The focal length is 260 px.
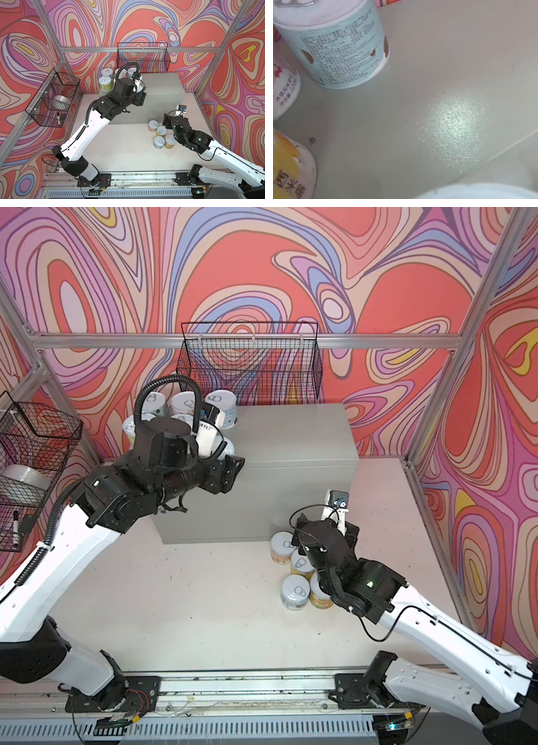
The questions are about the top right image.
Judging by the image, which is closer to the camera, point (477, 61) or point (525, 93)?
point (525, 93)

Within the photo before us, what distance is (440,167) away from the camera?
183mm

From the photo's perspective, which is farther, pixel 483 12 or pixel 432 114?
pixel 483 12

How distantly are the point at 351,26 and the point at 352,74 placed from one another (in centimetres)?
4.2

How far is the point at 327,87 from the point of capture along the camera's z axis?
253mm

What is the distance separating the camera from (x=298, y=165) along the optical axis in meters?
0.18

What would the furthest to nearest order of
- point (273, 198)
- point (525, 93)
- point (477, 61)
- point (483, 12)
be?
1. point (483, 12)
2. point (477, 61)
3. point (525, 93)
4. point (273, 198)

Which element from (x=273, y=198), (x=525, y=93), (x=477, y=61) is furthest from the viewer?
(x=477, y=61)

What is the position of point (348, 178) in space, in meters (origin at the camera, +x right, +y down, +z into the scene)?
(-0.036, 0.051, 0.197)

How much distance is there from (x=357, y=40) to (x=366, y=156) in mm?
84

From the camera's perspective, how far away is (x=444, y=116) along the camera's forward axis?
0.676 ft

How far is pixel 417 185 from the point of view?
180 mm

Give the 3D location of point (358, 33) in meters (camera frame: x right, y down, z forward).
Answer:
(-0.033, -0.049, 0.216)

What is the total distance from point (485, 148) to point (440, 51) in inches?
4.16

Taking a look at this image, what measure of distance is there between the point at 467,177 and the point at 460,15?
16.9 centimetres

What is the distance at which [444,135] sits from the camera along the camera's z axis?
19.6 cm

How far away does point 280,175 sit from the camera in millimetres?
169

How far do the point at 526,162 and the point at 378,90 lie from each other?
0.497ft

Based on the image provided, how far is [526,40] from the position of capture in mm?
231

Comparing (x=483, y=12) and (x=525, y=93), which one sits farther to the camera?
(x=483, y=12)

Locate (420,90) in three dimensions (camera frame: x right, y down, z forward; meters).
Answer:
(0.014, -0.007, 0.227)

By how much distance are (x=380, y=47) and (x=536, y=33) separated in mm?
152

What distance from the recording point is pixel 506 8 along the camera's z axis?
26.5 cm
